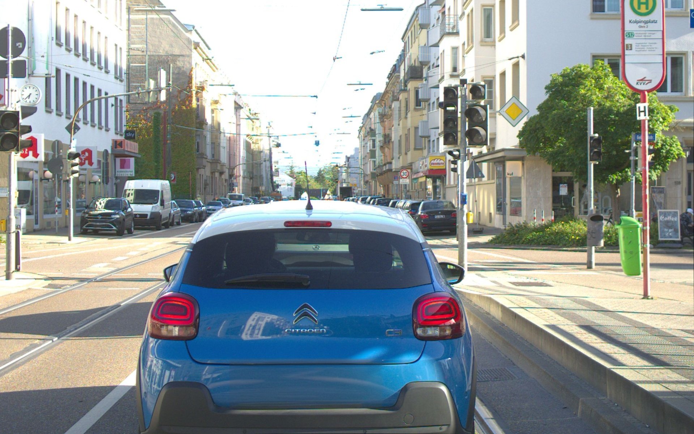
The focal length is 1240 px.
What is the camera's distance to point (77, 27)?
190 feet

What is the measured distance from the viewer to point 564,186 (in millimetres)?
59563

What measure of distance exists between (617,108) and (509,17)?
1914 cm

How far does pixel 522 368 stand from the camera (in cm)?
1109

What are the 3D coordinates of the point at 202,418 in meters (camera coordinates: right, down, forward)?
(-0.66, 0.95, 5.75)

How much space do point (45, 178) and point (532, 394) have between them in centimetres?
4449

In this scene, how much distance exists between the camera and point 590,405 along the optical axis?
843 cm

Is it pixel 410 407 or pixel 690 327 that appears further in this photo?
pixel 690 327

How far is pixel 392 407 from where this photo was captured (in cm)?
577

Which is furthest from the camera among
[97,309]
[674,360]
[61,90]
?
[61,90]

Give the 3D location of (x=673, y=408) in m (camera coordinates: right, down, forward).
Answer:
(1.89, 1.11, 7.09)

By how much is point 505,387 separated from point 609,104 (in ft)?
96.1

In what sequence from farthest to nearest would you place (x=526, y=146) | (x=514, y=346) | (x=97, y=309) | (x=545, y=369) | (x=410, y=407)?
(x=526, y=146)
(x=97, y=309)
(x=514, y=346)
(x=545, y=369)
(x=410, y=407)

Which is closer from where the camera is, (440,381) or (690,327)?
(440,381)

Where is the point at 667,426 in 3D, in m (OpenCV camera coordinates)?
(1.87, 1.24, 7.20)

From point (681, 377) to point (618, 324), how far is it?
3.65 metres

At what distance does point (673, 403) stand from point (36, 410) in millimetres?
4453

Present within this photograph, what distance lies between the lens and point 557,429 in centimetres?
813

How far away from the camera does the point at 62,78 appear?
55.3 meters

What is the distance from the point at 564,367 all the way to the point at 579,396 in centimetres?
143

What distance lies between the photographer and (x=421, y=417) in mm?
5814

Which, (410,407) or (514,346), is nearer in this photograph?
(410,407)

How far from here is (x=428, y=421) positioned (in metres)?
5.77
